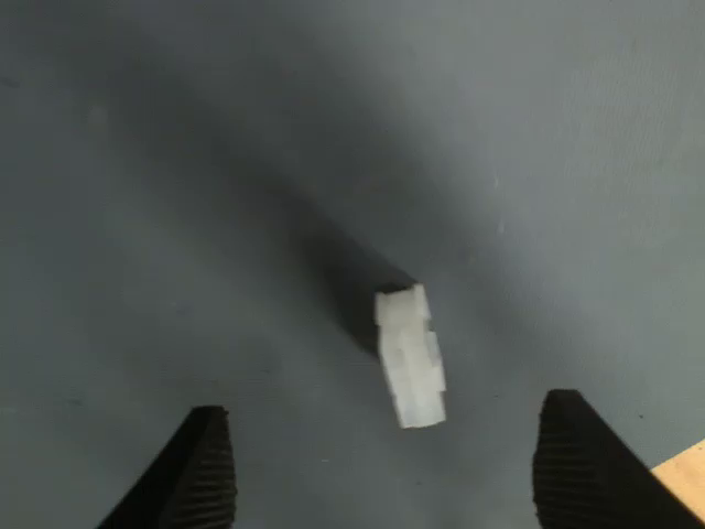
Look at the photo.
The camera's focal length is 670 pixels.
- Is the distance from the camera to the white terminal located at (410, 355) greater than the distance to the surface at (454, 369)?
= no
